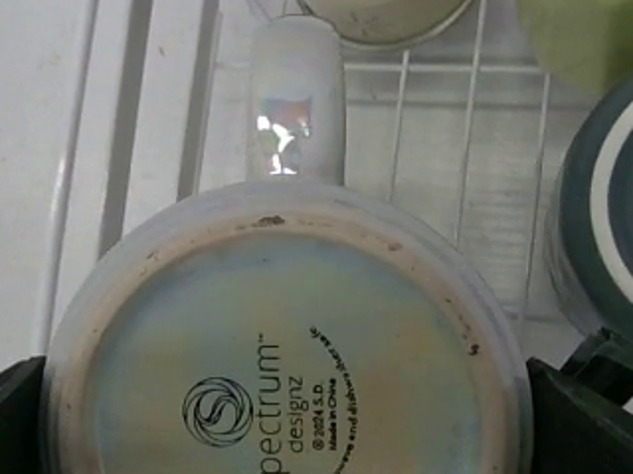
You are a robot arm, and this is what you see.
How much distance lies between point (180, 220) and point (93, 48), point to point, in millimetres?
279 mm
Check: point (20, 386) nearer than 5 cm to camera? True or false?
false
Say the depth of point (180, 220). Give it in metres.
0.135 m
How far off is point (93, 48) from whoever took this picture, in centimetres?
38.5 cm
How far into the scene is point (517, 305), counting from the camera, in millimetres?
317 mm
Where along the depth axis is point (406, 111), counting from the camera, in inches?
13.3 in
